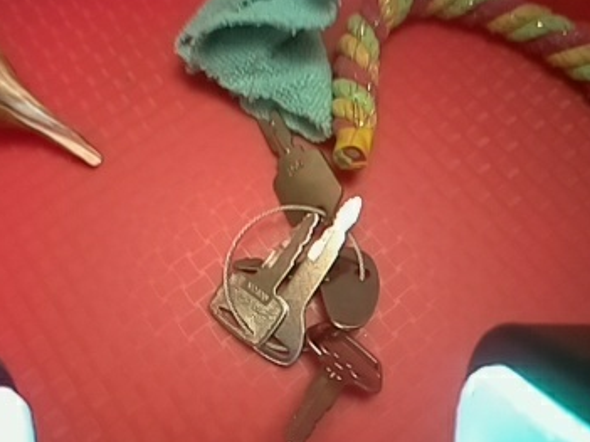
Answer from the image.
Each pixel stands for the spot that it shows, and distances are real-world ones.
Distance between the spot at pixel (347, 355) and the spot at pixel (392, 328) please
About 0.021 m.
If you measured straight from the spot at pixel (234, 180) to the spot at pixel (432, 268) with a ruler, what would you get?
About 0.079 m.
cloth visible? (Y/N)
Y.
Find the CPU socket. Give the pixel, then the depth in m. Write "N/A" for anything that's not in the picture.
N/A
